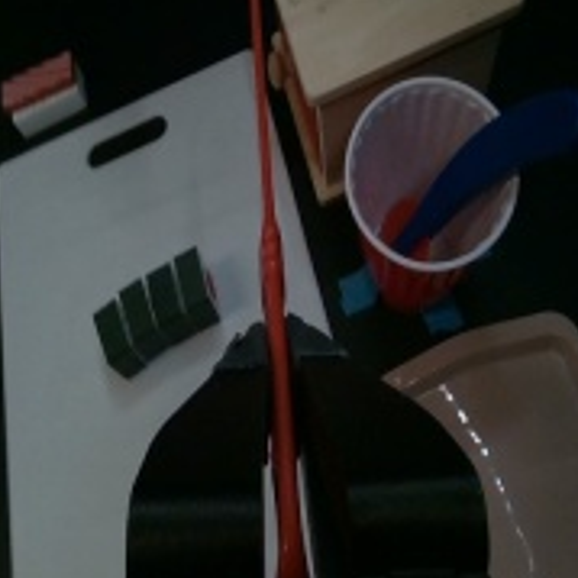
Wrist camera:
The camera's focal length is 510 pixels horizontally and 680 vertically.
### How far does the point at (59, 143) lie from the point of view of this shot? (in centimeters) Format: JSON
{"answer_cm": 49.0}

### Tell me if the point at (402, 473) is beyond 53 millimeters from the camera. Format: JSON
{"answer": true}

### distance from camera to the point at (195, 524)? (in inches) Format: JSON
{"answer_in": 2.8}

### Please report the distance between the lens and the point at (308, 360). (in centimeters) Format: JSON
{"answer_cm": 11.1}

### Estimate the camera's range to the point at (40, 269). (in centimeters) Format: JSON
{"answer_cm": 44.5}

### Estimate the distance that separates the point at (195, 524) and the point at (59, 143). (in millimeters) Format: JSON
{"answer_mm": 490}

